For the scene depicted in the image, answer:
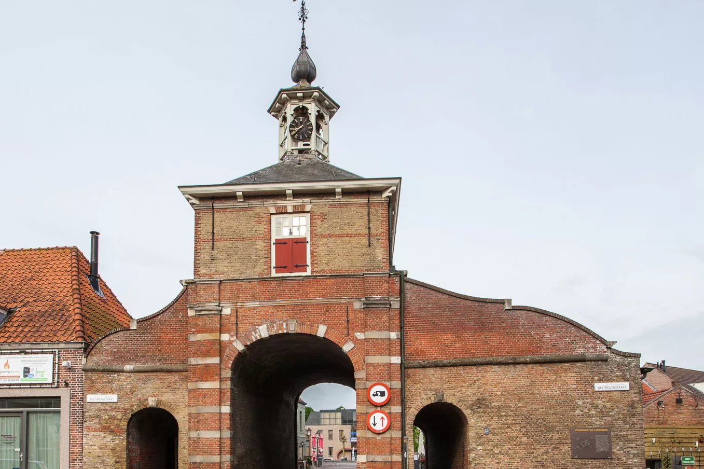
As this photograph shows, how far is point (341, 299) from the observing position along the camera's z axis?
19.7 m

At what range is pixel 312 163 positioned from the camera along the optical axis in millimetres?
23467

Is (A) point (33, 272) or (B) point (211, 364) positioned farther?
(A) point (33, 272)

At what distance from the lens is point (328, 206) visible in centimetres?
2035

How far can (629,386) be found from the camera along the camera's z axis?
19.1 metres

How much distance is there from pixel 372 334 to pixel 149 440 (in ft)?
24.1

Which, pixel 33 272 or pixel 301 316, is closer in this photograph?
pixel 301 316

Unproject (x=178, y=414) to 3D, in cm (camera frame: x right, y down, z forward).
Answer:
(-469, 488, 1979)

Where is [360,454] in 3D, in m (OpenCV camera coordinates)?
(0.21, 5.67, 18.87)

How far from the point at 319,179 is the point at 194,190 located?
3476 millimetres

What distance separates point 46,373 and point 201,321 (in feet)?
15.0

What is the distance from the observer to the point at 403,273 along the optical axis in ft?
65.4

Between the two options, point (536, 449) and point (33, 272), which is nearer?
point (536, 449)

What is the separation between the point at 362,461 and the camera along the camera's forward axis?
18.8 m

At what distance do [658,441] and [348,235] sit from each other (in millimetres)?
21958

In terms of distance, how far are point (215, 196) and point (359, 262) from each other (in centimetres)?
446

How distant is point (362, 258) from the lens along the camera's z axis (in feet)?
65.6

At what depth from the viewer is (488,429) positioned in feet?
62.5

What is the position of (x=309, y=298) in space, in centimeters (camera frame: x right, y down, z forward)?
(-115, 173, 1976)

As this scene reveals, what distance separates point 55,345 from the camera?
799 inches

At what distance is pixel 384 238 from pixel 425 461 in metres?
17.9
